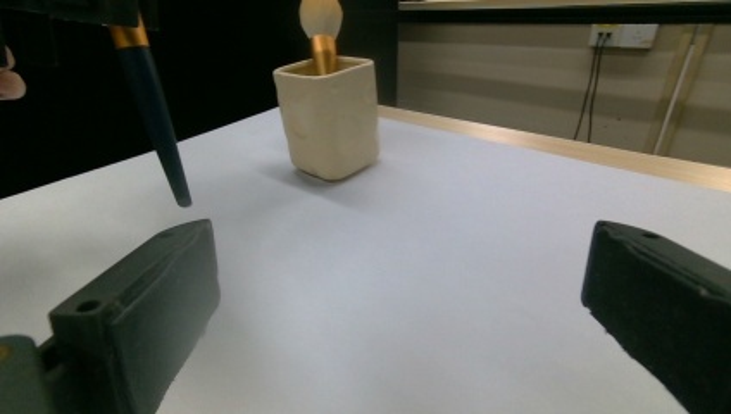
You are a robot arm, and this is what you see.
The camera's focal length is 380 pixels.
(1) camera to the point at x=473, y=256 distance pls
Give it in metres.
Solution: 0.272
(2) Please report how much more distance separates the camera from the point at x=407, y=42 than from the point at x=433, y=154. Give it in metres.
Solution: 1.203
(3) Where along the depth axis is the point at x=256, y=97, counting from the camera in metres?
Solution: 0.963
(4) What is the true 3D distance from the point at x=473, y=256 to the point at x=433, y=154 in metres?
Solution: 0.181
